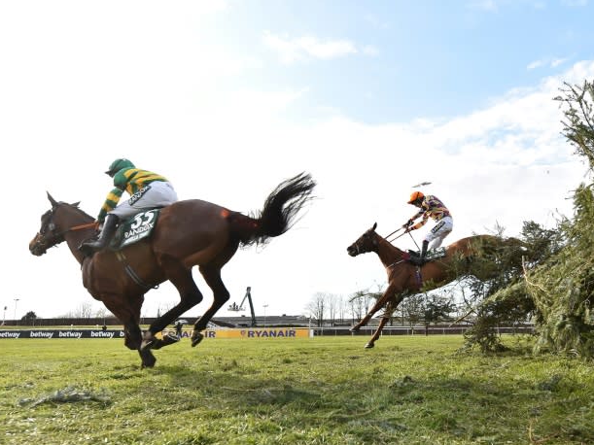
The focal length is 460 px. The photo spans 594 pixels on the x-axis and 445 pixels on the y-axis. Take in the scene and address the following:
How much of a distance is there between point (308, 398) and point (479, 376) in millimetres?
2147

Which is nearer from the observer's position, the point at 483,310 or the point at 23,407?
the point at 23,407

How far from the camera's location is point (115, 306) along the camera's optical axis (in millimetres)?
6555

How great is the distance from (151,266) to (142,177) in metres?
1.38

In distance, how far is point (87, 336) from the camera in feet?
122

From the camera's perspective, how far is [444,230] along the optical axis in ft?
30.2

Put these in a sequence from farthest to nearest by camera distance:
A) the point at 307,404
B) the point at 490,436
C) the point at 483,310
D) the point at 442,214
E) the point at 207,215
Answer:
the point at 442,214 → the point at 483,310 → the point at 207,215 → the point at 307,404 → the point at 490,436

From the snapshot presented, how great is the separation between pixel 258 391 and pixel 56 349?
13284 millimetres

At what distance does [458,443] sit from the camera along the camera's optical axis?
234 cm

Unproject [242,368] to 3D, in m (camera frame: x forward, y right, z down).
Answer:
(6.30, -0.74, 2.01)

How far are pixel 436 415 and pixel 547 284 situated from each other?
2638mm

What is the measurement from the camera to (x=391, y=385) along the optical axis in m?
4.11

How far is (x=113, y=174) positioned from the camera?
23.8 feet

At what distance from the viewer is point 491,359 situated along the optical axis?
21.4ft

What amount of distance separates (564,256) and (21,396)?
534cm

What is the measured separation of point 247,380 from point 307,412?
80.3 inches

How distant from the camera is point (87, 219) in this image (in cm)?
790

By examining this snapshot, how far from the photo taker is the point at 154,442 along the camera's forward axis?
252cm

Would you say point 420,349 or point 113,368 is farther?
point 420,349

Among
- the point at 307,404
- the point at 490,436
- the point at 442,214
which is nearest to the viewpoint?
the point at 490,436

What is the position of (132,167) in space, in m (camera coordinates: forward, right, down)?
(7.04, -2.47, -0.82)

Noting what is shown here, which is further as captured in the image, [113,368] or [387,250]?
[387,250]

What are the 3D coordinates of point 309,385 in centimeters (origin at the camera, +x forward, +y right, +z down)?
(450, 13, 161)
